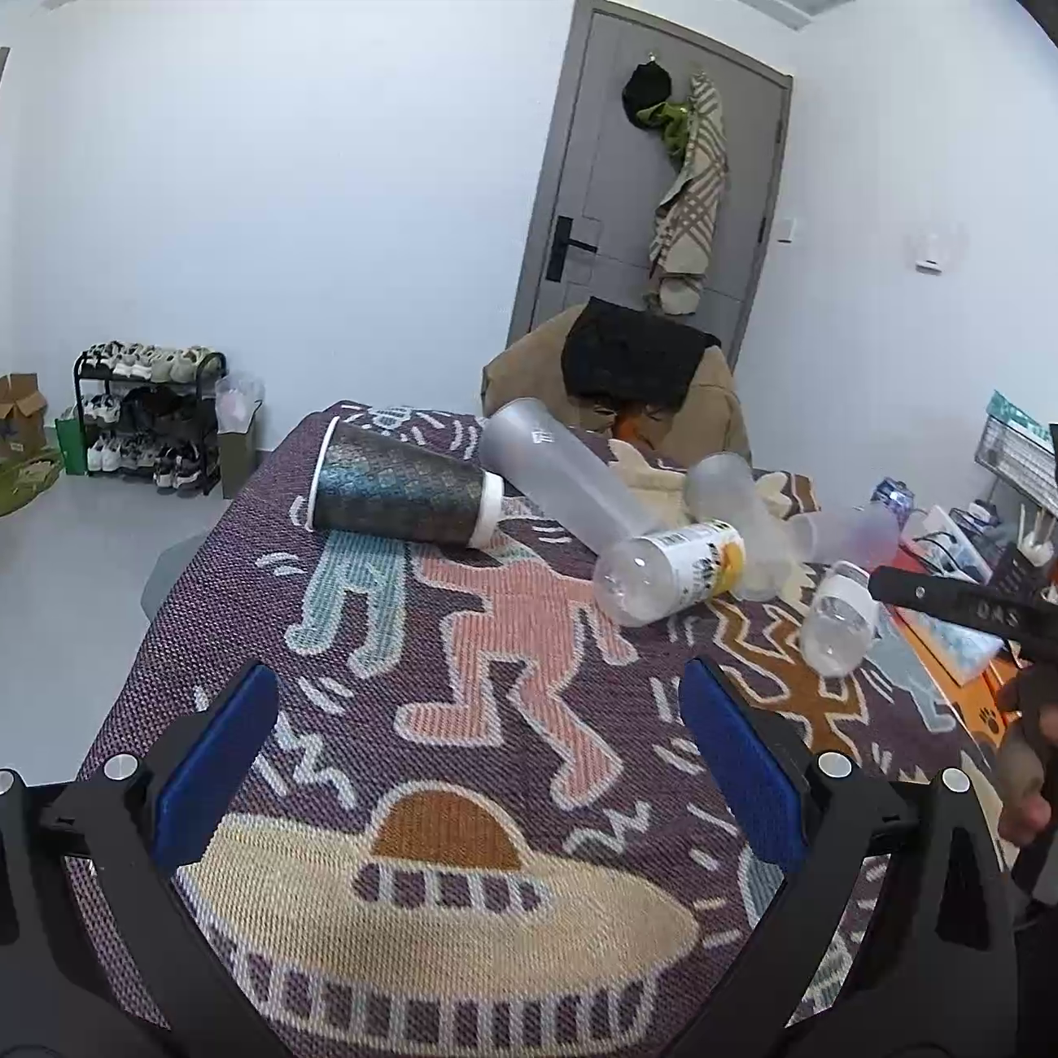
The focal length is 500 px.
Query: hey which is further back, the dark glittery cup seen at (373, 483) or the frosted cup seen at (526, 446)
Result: frosted cup
